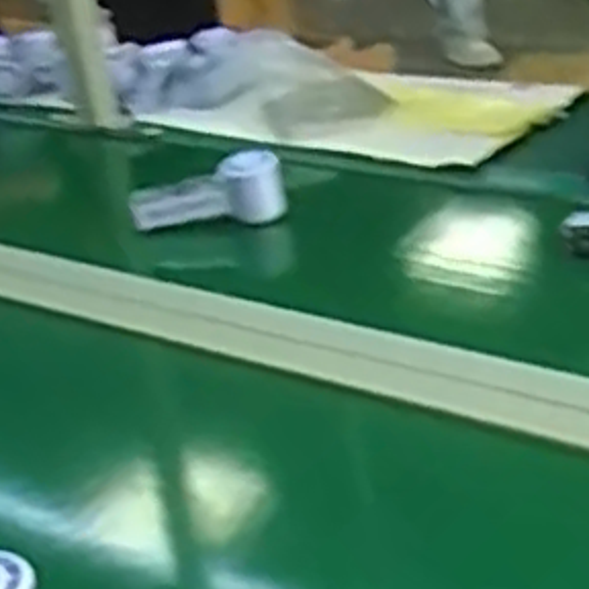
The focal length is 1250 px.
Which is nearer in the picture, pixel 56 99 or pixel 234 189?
pixel 234 189

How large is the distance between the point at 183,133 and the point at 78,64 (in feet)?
0.61

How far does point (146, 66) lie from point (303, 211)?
1.497 ft

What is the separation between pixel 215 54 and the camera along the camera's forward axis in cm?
174.1

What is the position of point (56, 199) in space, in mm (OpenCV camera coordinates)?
(-370, -148, 1958)

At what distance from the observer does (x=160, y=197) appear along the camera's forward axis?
52.59 inches

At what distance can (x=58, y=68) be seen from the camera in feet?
5.99

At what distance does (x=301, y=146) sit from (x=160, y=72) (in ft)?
1.35

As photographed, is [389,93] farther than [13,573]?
Yes

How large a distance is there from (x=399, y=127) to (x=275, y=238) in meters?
0.22

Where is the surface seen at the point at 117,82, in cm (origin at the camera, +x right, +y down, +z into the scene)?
(-24.2, -29.0, 172.6)

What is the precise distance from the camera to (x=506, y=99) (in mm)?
1555

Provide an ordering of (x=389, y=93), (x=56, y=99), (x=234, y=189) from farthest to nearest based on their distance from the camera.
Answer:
1. (x=56, y=99)
2. (x=389, y=93)
3. (x=234, y=189)

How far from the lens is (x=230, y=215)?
1313 millimetres

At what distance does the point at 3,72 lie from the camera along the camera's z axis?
187.7 centimetres

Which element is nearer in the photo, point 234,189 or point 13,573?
point 13,573

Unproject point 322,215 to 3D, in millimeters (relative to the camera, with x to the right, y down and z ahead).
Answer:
(32, -90, 1427)

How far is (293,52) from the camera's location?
5.492 ft

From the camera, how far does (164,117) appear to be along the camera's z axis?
168.3cm

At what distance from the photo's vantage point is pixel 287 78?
66.81 inches

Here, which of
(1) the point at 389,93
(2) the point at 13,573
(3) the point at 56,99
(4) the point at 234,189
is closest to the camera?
(2) the point at 13,573

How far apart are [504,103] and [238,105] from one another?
0.37m

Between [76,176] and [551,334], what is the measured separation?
0.84 metres
